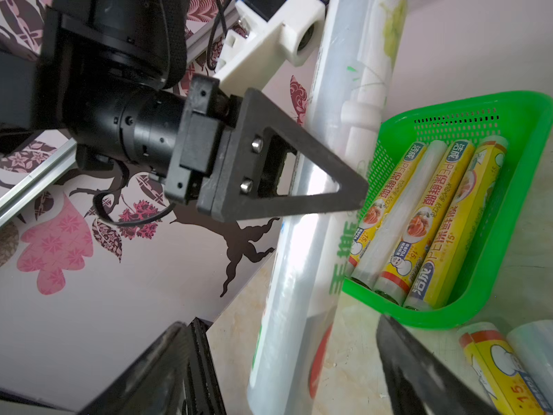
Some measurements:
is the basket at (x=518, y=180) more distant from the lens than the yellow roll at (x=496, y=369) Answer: yes
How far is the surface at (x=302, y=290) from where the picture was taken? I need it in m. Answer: 0.138 meters
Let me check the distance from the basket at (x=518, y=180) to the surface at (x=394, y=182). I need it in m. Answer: 0.190 meters
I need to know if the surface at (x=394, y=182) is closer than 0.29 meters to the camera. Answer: no
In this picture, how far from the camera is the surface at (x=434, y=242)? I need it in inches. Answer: 12.8 inches
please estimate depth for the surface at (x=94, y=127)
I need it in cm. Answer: 15.8 centimeters
